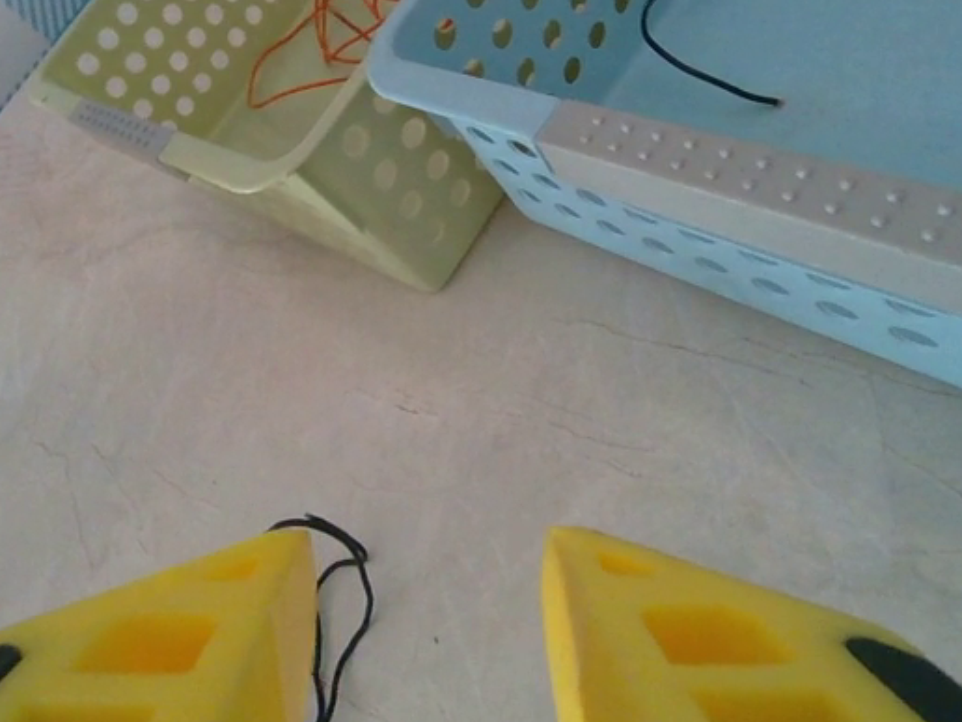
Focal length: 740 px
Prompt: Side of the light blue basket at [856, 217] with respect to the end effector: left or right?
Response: right

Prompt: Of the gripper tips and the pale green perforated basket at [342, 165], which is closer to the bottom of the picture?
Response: the gripper tips

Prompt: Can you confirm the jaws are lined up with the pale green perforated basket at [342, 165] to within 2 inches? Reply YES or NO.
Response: YES

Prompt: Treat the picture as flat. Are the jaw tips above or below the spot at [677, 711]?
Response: above

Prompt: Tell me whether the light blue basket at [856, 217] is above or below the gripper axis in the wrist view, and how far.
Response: up 1.4 inches

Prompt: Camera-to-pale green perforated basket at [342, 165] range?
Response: 7.6 inches

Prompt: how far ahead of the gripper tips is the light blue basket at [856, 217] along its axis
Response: 1.1 inches

